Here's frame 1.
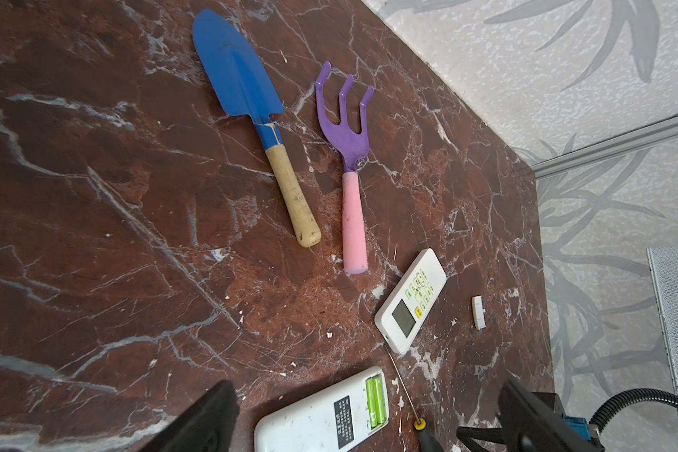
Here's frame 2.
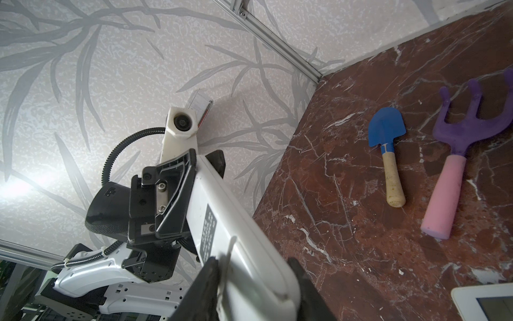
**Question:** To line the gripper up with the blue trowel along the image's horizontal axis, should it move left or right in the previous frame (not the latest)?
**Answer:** Left

